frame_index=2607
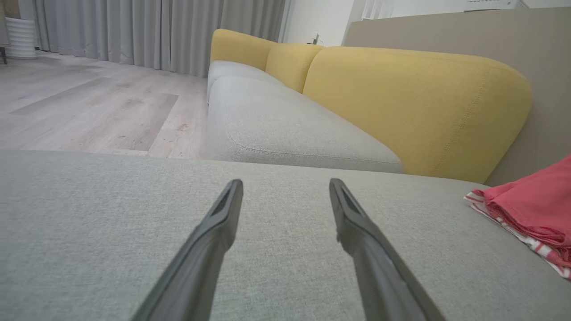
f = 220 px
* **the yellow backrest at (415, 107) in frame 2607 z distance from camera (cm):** 69.9
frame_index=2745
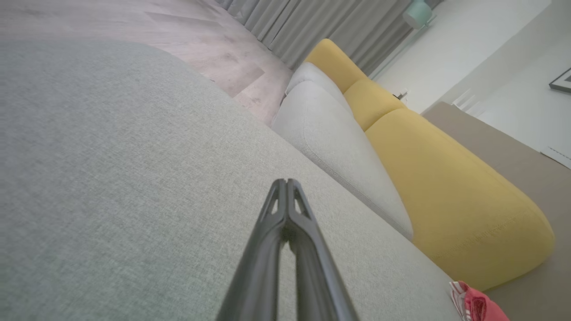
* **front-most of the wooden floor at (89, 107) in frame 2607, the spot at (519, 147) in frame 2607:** spot at (519, 147) in frame 2607
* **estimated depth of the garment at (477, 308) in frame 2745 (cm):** 37.9
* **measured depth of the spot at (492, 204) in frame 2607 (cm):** 32.3
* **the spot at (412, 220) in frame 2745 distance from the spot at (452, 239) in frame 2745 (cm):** 15.4
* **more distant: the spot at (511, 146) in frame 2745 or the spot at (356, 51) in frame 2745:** spot at (356, 51) in frame 2745
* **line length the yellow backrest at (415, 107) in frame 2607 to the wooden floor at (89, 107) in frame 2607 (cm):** 173.6
